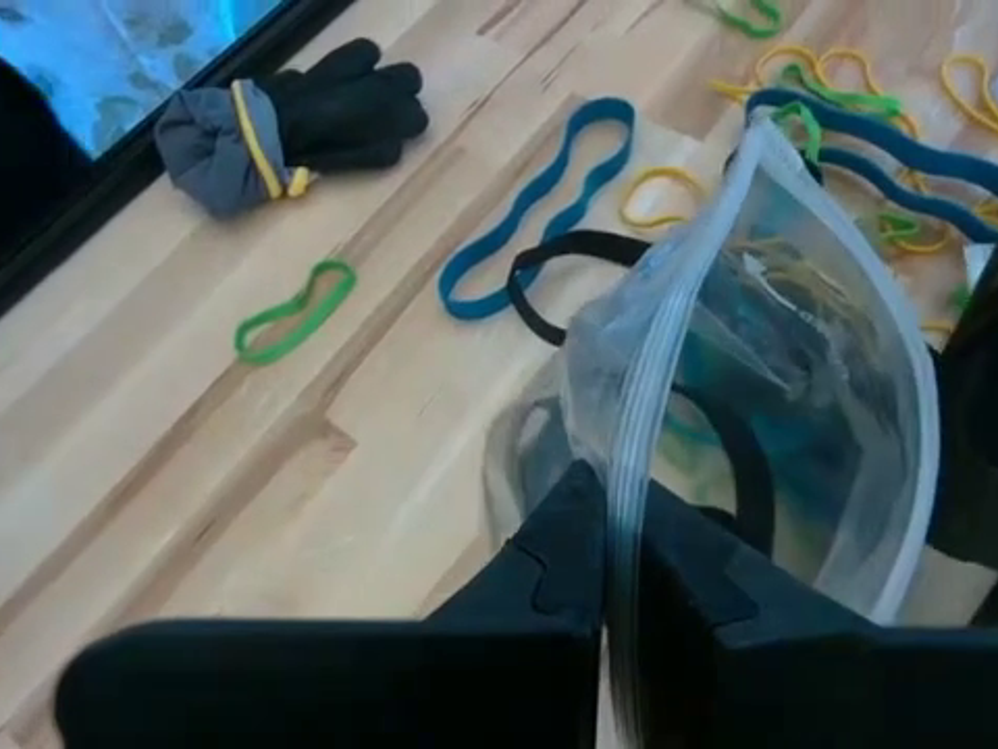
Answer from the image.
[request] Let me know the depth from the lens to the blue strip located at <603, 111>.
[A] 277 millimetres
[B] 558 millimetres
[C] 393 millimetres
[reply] [C] 393 millimetres
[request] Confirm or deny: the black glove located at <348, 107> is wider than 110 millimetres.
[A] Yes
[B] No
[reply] [B] No
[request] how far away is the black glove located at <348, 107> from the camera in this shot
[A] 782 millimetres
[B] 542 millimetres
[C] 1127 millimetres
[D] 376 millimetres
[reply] [D] 376 millimetres
